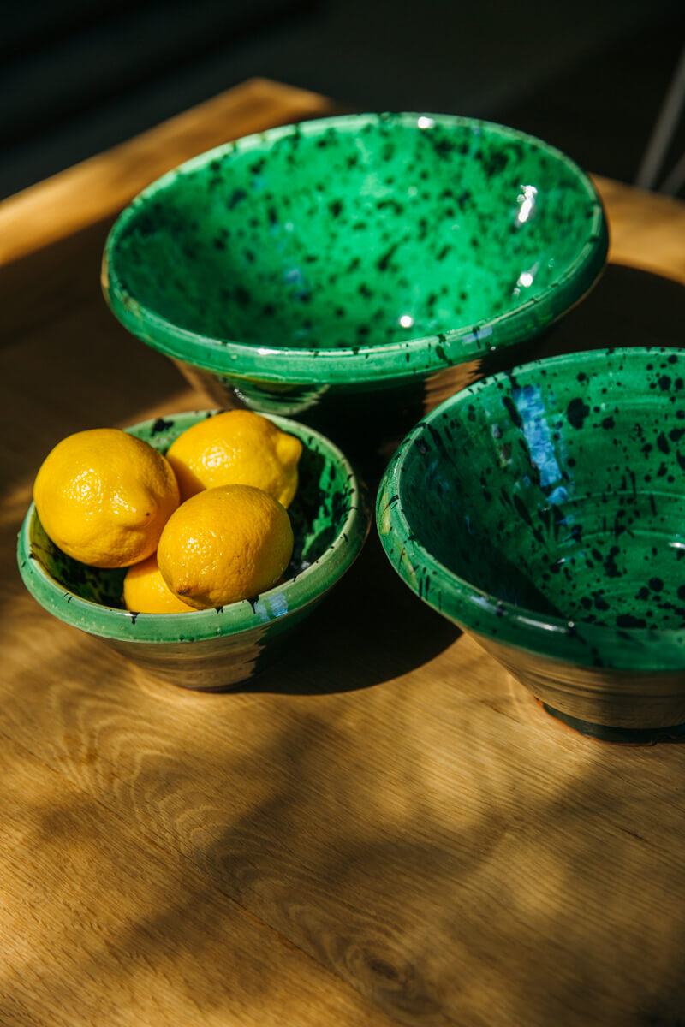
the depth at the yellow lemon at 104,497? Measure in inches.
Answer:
I'd estimate 24.8 inches.
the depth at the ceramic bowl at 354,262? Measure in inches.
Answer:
I'd estimate 34.7 inches.
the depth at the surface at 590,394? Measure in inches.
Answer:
I'd estimate 26.0 inches.
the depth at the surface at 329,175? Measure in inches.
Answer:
I'd estimate 34.5 inches.
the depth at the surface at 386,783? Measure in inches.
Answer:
I'd estimate 24.7 inches.
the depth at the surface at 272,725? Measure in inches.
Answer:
I'd estimate 25.9 inches.
